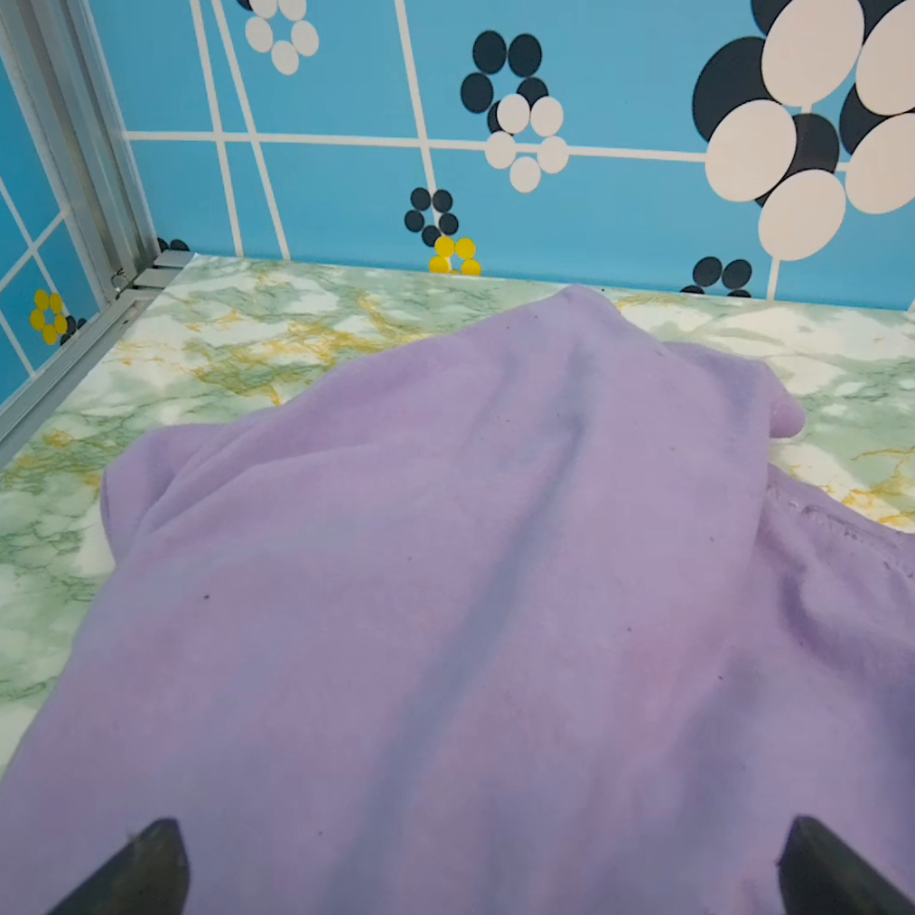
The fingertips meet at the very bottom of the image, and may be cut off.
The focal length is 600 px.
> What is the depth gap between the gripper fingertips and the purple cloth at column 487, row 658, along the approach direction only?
2.4 inches
